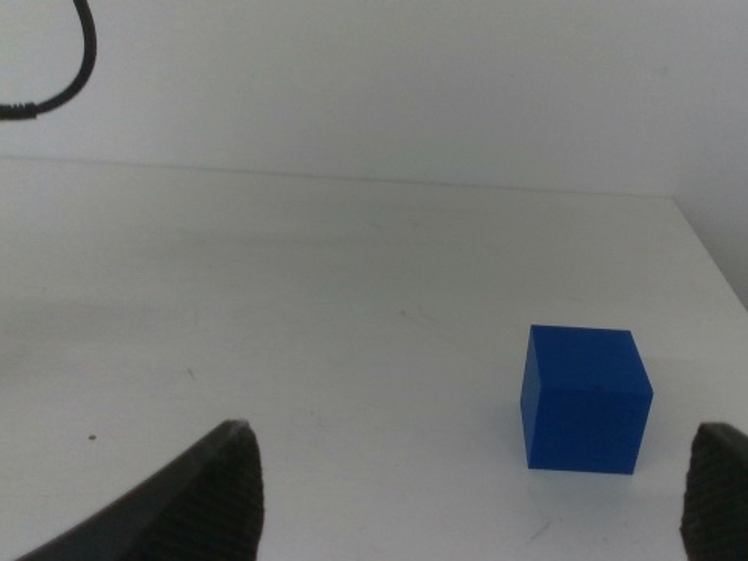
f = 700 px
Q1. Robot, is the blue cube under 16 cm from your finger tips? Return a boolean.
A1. false

